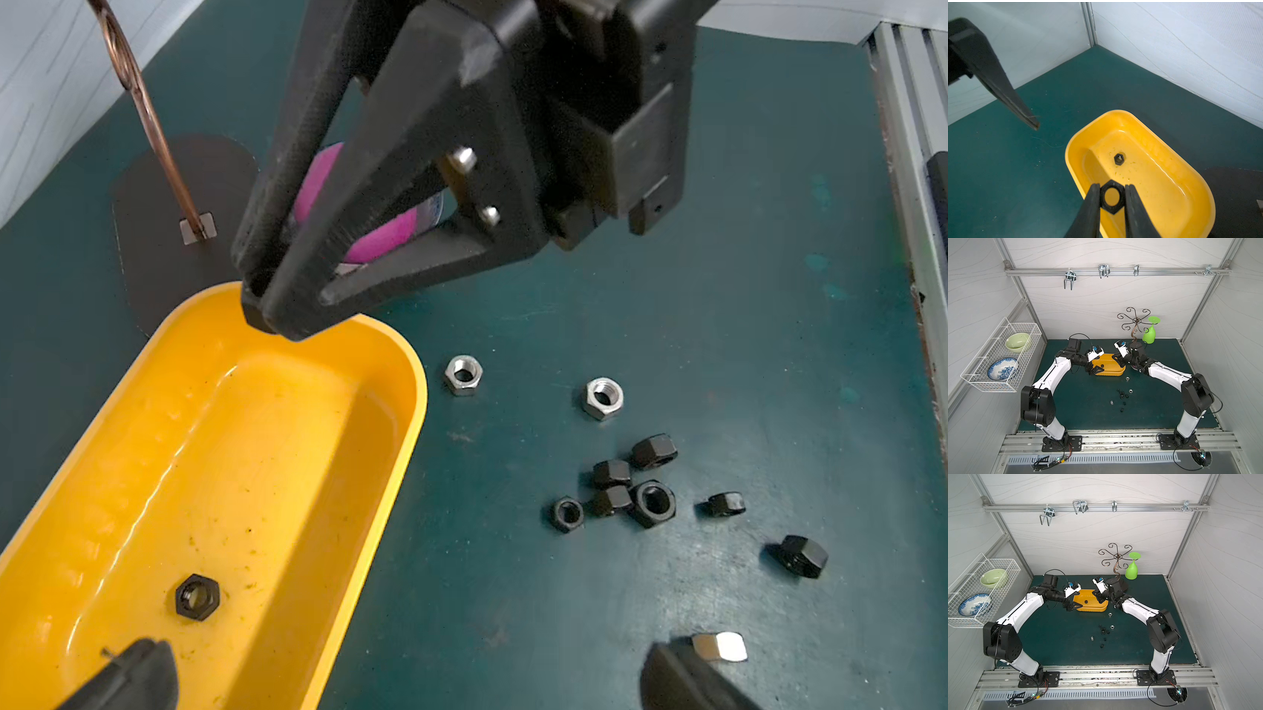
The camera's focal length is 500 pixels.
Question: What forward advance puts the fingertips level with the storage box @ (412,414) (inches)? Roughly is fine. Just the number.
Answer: 7

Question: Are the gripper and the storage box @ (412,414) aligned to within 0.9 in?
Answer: No

